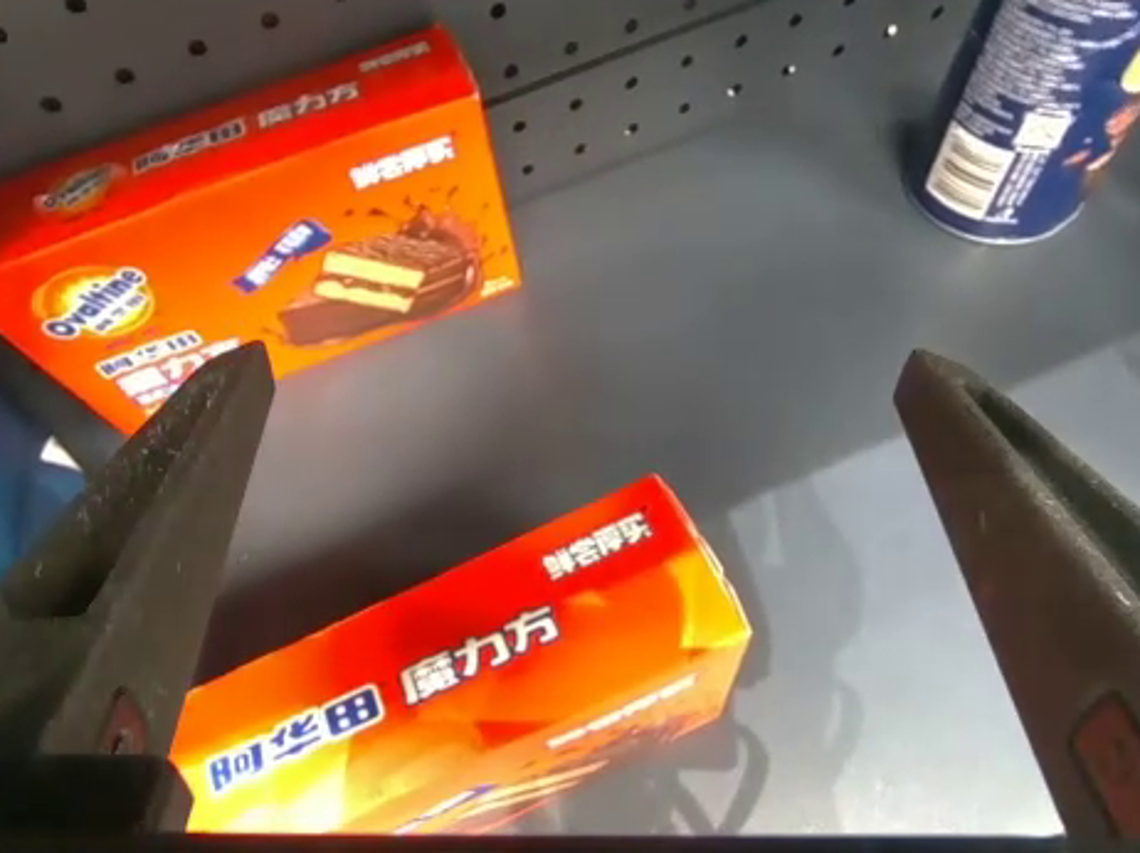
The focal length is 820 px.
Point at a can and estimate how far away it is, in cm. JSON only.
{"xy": [1082, 28], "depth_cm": 23.4}
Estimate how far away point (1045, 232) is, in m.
0.31
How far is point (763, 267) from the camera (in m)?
0.32
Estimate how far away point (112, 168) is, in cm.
25.3
